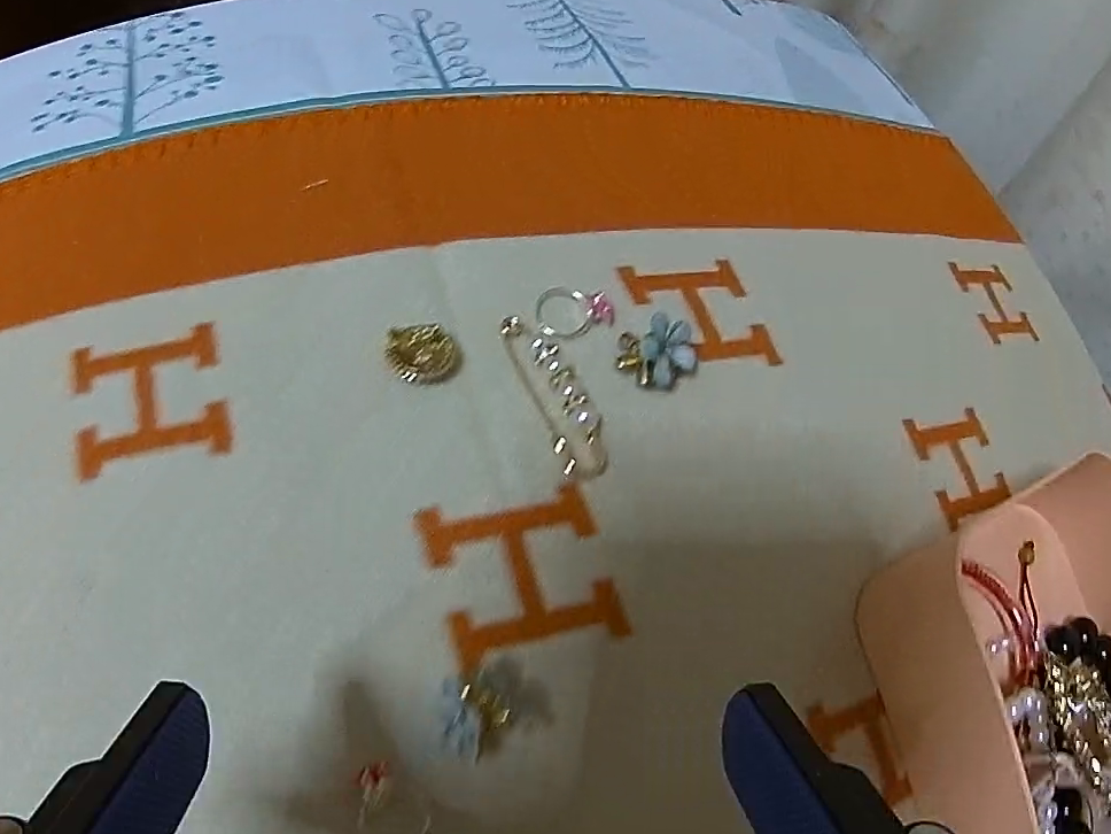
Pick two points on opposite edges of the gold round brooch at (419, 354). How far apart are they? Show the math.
Actual span ≈ 2.1 cm
Edges: (385, 357), (460, 351)
Apparent span = √((460 - 385)² + (357 - 351)²) = 75 px
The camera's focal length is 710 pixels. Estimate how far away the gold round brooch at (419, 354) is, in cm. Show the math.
Distance from the camera = focal length × actual span / apparent span = 710 × 2.1 / 75 = 19.9 cm
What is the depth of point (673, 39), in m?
0.286
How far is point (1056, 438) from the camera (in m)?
0.224
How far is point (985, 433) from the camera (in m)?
0.217
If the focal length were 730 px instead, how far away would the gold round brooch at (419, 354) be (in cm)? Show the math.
Distance from the camera = focal length × actual span / apparent span = 730 × 2.1 / 75 = 20.4 cm
